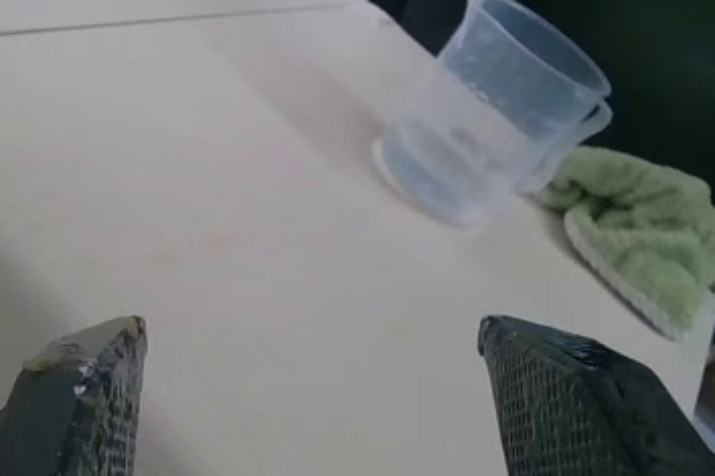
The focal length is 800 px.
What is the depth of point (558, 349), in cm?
8.6
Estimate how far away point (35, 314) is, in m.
0.252
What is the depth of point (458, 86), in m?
0.436
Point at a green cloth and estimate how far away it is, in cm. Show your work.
Pixel: (643, 221)
Edge pixels: (600, 274), (689, 177)
Size in pixels = √((689 - 600)² + (274 - 177)²) = 132 px
True size ≈ 8.7 cm
Depth = focal length × true size / size in pixels = 800 × 8.7 / 132 = 52.7 cm
